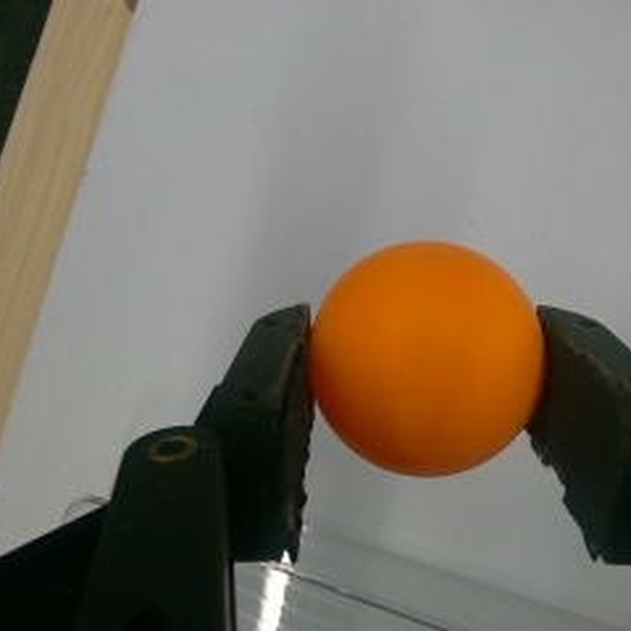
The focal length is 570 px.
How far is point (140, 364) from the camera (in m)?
0.327
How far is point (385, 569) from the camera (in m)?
0.272
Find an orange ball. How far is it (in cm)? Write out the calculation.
Position in the image: (424, 332)
Edge pixels: (311, 358), (542, 358)
Size in pixels = 542 - 311 = 231 px
True size ≈ 3.4 cm
Depth = focal length × true size / size in pixels = 570 × 3.4 / 231 = 8.4 cm
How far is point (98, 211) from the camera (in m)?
0.352
